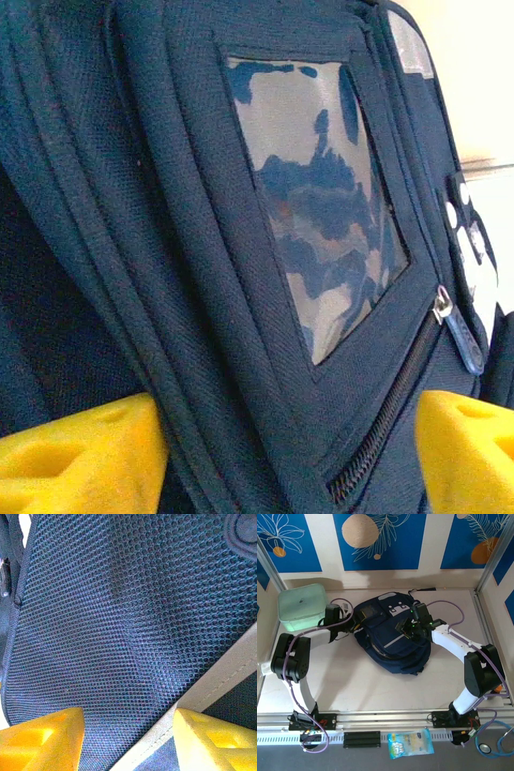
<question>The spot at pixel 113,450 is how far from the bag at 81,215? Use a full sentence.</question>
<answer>The direct distance between the bag at 81,215 and the spot at pixel 113,450 works out to 4.2 centimetres.</answer>
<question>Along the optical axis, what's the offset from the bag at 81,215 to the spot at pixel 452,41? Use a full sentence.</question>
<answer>The spot at pixel 452,41 is more remote from the camera than the bag at 81,215 by 35.9 centimetres.</answer>
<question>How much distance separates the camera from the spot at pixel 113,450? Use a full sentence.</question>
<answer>The spot at pixel 113,450 has a depth from the camera of 7.0 centimetres.</answer>
